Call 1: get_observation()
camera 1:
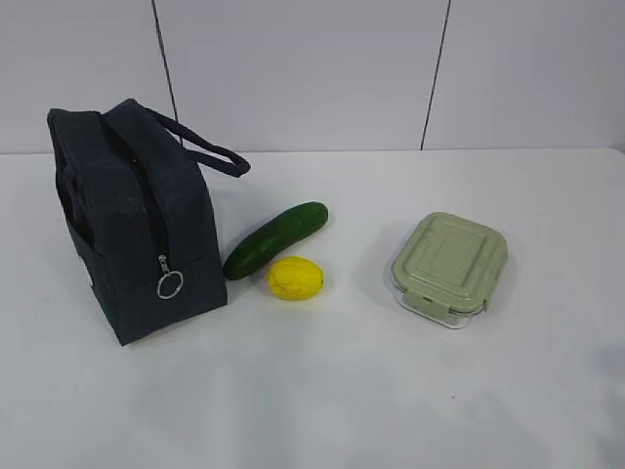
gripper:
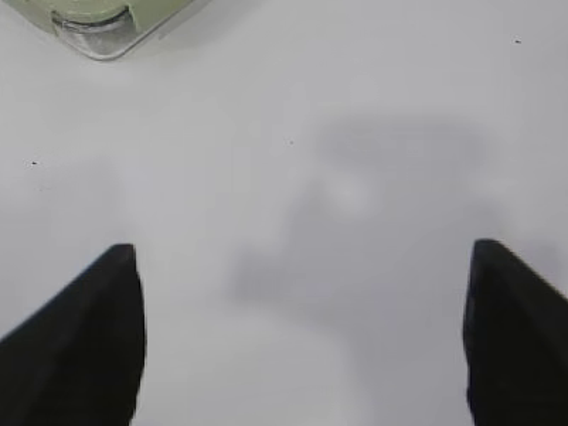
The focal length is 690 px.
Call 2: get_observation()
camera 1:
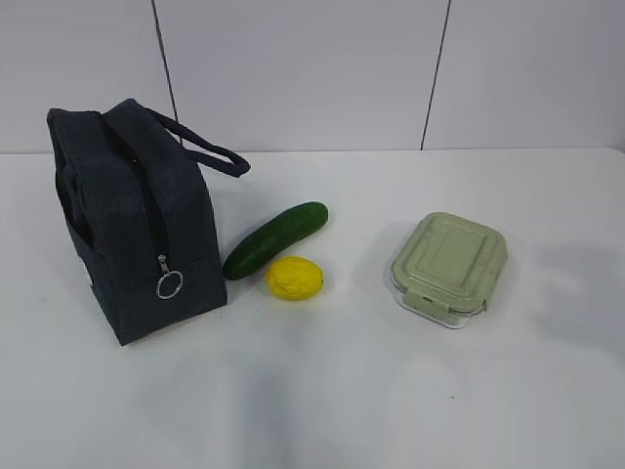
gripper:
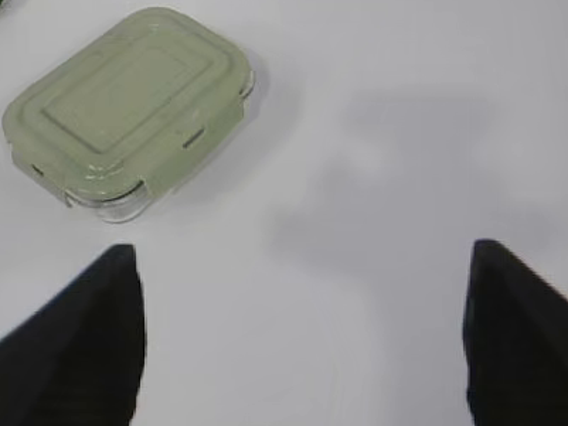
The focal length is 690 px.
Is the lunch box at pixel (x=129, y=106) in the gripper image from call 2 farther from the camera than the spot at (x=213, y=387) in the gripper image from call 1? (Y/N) Y
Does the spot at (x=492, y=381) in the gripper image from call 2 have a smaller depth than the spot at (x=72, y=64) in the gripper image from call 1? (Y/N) Y
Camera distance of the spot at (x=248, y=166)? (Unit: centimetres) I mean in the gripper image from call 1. 40.3 centimetres
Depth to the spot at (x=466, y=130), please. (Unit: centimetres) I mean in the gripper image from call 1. 41.9 centimetres
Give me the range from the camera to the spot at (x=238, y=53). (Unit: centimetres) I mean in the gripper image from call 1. 44.6 centimetres
